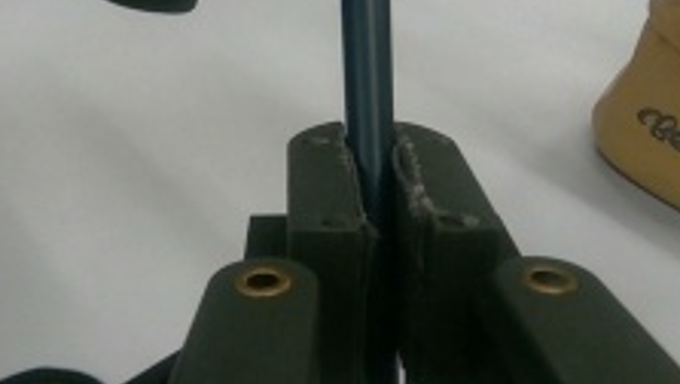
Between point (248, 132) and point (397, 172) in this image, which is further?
point (248, 132)

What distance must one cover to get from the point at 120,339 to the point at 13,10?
24.5 centimetres

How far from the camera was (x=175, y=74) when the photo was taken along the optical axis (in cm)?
31.6

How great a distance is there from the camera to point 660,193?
23.7 centimetres

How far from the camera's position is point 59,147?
0.282m

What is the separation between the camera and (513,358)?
68mm

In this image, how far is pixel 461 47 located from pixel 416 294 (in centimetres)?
25.7

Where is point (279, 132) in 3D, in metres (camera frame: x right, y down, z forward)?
(-0.026, -0.025, 0.282)

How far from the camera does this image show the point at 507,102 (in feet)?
0.946

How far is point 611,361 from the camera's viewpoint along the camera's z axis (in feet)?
0.203

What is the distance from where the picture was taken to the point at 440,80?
302 millimetres

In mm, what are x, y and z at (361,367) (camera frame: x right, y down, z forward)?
(3, 23, 85)

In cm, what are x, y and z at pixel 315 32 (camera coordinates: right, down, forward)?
(-1.3, -8.1, 33.6)

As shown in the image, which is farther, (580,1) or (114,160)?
(580,1)

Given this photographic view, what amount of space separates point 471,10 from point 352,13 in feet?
0.896

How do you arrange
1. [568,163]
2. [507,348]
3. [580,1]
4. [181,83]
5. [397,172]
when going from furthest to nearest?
[580,1]
[181,83]
[568,163]
[397,172]
[507,348]

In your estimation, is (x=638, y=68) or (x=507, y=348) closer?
(x=507, y=348)

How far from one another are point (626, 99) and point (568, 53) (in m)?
0.085

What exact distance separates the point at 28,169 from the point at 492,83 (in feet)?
0.666

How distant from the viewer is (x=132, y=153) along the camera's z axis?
0.277 meters

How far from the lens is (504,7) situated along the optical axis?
1.127 feet

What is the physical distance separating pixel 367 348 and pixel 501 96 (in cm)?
22.0

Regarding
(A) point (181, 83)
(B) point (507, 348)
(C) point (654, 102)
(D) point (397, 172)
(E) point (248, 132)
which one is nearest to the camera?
(B) point (507, 348)
